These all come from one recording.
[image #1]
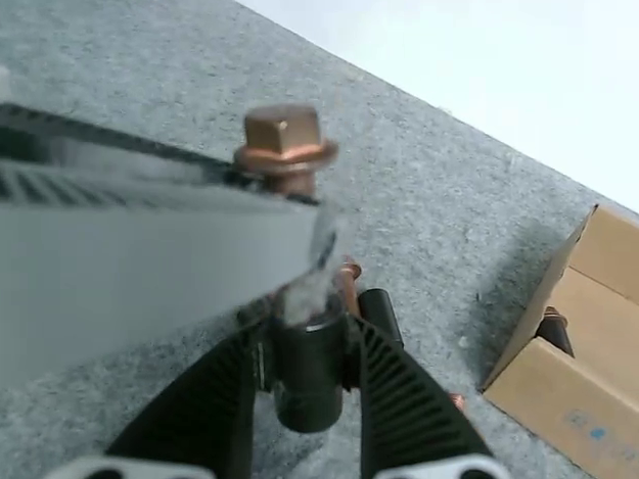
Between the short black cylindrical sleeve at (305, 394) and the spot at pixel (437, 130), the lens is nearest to the short black cylindrical sleeve at (305, 394).
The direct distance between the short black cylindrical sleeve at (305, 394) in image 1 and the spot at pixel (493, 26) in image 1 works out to 40.0 cm.
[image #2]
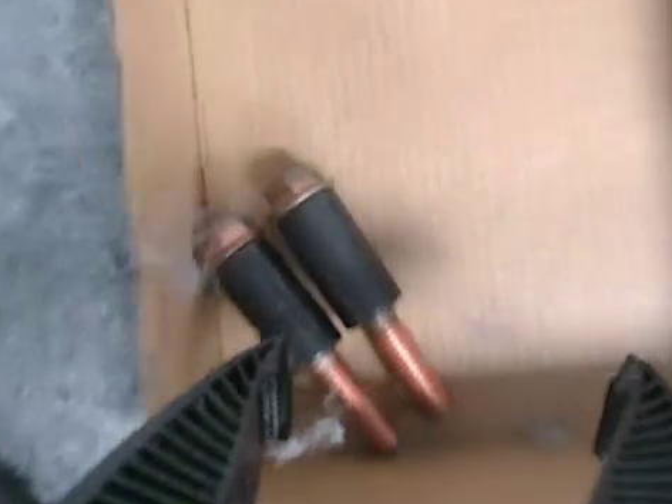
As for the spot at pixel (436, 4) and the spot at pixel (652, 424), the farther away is the spot at pixel (436, 4).
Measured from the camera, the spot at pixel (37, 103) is 18.6 cm away.
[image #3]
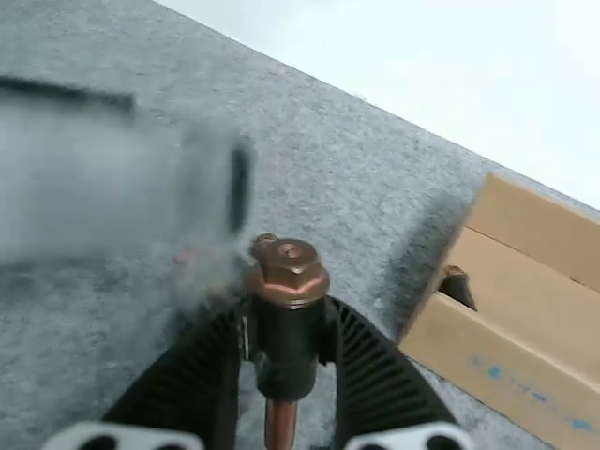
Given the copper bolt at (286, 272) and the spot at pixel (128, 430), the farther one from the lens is the copper bolt at (286, 272).
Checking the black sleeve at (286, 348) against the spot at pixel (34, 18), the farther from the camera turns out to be the spot at pixel (34, 18).
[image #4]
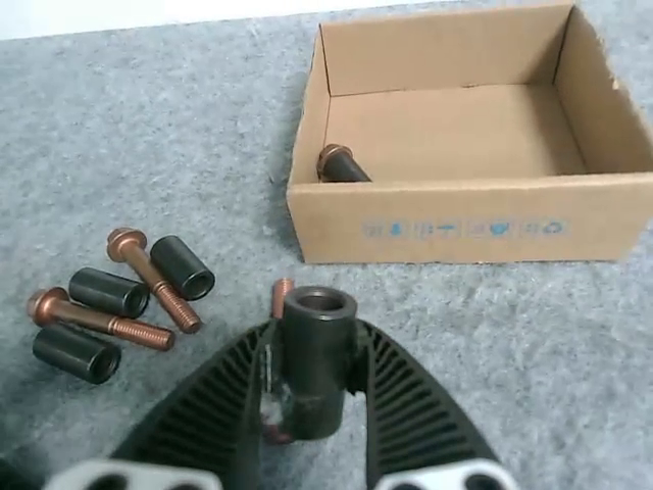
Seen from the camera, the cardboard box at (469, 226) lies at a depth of 20.0 cm.
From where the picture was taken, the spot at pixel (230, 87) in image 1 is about 40.2 cm away.
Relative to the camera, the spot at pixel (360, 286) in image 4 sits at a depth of 22.1 cm.
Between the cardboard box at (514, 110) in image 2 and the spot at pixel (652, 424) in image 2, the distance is 9.6 cm.
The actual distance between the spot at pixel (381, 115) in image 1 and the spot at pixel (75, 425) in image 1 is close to 34.2 cm.
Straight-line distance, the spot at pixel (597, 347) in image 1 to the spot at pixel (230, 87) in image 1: 33.8 cm.
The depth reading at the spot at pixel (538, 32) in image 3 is 36.3 cm.
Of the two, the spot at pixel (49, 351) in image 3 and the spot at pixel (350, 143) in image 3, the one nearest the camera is the spot at pixel (49, 351) in image 3.
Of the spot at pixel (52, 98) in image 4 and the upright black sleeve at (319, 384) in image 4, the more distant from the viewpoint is the spot at pixel (52, 98) in image 4.
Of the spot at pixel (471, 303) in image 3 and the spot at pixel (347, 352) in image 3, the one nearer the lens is the spot at pixel (347, 352) in image 3.
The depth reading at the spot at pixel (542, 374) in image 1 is 20.0 cm.
